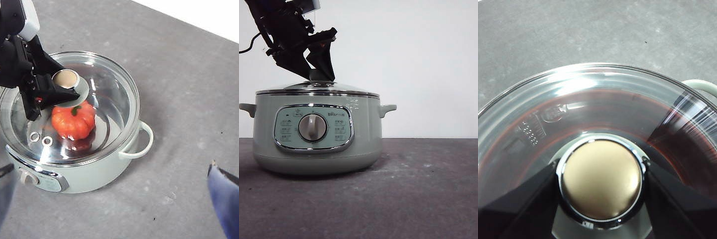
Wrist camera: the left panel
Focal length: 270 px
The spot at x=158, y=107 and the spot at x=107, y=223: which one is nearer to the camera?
The spot at x=107, y=223.
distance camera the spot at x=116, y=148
About 42.2 centimetres.
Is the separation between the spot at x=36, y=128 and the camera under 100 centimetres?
Yes.
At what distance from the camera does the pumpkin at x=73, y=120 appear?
About 48.6 centimetres.
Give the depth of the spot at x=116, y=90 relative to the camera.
About 52.1 centimetres.
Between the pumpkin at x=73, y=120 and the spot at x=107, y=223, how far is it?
About 19.4 centimetres.
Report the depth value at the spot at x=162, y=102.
About 64.4 centimetres.
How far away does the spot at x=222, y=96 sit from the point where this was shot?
About 65.6 centimetres.
